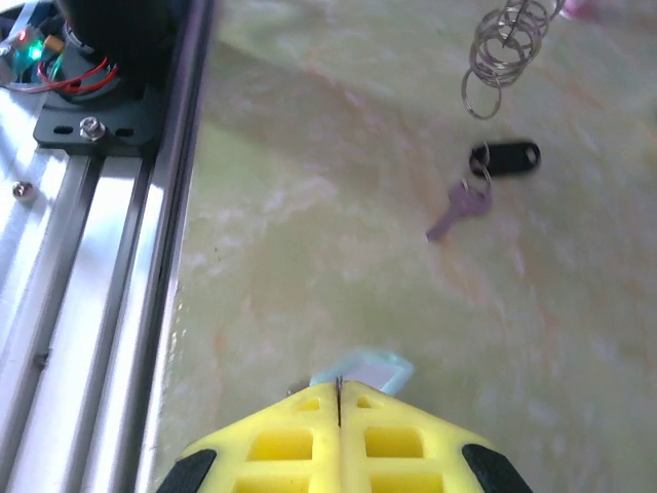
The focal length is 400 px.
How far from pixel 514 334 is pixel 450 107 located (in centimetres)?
16.5

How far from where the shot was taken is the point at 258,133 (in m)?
0.258

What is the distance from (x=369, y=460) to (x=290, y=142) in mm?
222

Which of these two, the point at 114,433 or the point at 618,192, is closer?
the point at 114,433

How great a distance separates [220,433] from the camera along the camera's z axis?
7.0 cm

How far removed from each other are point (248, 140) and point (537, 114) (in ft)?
0.683

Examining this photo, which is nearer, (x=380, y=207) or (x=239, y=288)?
(x=239, y=288)

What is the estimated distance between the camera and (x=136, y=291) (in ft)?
0.671

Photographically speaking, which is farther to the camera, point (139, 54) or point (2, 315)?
point (139, 54)

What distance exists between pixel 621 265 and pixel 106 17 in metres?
0.341

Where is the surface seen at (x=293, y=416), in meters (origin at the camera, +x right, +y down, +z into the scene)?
(-0.007, 0.032, 0.075)

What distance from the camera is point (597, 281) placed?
0.753ft

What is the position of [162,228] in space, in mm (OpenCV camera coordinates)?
(-94, -10, 222)

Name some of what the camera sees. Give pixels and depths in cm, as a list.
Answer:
- black-headed key (505, 158): 25.4 cm
- near-edge rail (133, 257): 21.3 cm

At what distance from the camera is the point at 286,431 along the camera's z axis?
0.072m

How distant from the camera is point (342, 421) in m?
0.072

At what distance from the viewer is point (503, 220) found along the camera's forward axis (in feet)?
0.799

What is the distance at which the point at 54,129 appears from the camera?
23.6 cm
